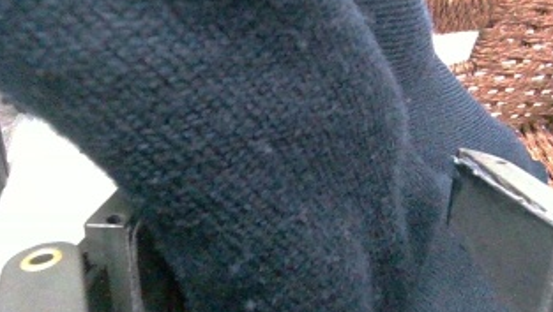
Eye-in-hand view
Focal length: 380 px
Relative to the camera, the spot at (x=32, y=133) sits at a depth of 111.2 centimeters.
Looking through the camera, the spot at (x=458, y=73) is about 23.0 centimeters away.
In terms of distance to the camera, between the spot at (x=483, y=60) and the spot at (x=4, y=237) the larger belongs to the spot at (x=4, y=237).
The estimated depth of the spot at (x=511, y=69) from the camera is 23.2 centimeters.
